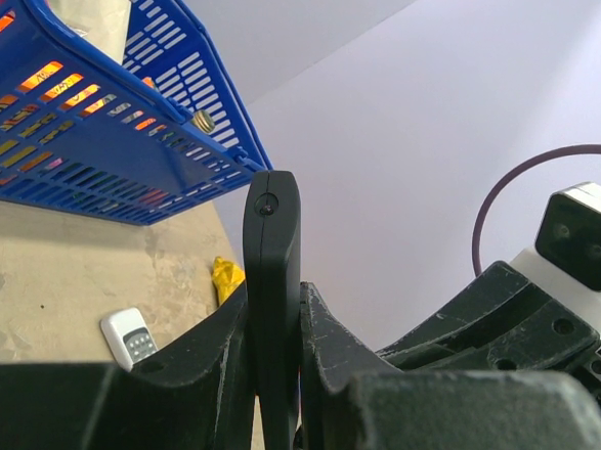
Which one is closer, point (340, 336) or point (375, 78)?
point (340, 336)

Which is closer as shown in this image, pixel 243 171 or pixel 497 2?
pixel 243 171

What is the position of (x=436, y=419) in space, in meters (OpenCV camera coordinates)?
(0.010, 0.015, 0.030)

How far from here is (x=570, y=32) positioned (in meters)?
0.78

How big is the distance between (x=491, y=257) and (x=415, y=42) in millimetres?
486

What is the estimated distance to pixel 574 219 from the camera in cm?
19.3

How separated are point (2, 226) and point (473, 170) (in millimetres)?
764

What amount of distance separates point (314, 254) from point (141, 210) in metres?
0.42

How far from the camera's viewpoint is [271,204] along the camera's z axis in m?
0.10

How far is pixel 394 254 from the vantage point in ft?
2.67

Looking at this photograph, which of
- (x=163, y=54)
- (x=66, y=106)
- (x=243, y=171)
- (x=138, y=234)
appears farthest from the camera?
(x=163, y=54)

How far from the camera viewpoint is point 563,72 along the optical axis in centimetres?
77.2

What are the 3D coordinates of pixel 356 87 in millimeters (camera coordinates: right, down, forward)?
(125, -306, 885)

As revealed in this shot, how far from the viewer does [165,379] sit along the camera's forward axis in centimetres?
6.5

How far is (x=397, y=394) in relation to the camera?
0.03 meters

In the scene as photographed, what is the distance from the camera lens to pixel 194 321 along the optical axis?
588 millimetres

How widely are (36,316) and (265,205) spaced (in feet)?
1.18

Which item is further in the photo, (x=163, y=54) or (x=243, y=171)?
(x=163, y=54)

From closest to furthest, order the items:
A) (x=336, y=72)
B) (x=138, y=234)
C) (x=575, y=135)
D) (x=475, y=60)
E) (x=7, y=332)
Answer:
1. (x=7, y=332)
2. (x=138, y=234)
3. (x=575, y=135)
4. (x=475, y=60)
5. (x=336, y=72)

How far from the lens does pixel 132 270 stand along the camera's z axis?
0.52 metres

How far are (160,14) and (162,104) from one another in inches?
12.87

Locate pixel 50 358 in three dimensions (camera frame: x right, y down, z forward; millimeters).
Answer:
(-221, 118, 350)

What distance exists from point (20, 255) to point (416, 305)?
0.66 metres
